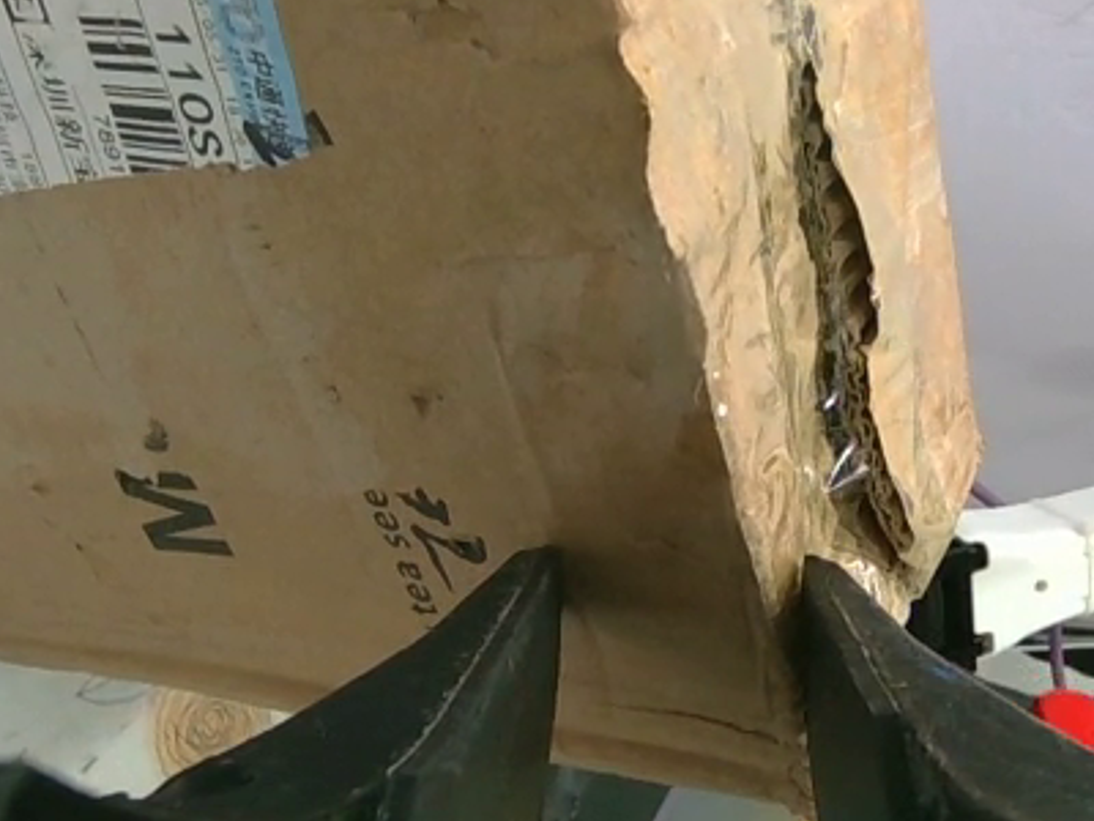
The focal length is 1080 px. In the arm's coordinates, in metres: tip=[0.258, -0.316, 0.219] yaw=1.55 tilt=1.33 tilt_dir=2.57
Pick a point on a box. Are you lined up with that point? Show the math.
Box: at (592, 285)
Spot straight below the gripper: (212, 569)
Gap right in the image ≈ -0.036 m (as if seen from straight overhead; perspective puts the point's pixel right of the landing spot)
Gap up in the image ≈ 0.032 m
Image right, in the arm's axes = (cos(yaw), sin(yaw)) = (cos(1.55), sin(1.55)) = (0.021, 1.000)
Image up, in the arm's axes = (-sin(yaw), cos(yaw)) = (-1.000, 0.021)
Move = gap right × image right + gap up × image up = -0.036 × (0.021, 1.000) + 0.032 × (-1.000, 0.021) = (-0.033, -0.035) m
New position = tip + move = (0.258, -0.316) + (-0.033, -0.035) = (0.225, -0.351) m
Distance to move = √((-0.033)² + (-0.035)²) = 0.048 m
Lined up (within 0.02 m)? 0.048 ≥ 0.02, so no
